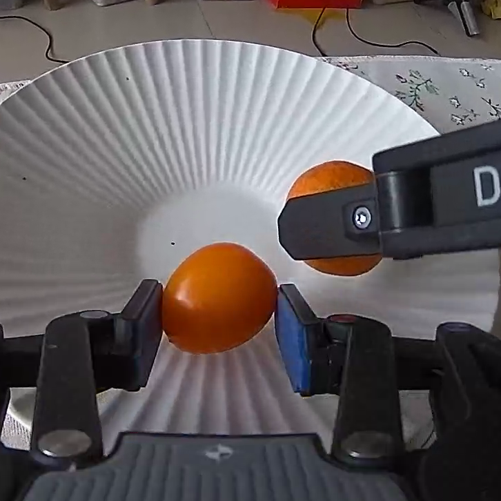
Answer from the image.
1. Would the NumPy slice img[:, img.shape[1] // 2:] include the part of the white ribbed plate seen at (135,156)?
no
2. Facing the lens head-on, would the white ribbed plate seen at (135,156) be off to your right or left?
right
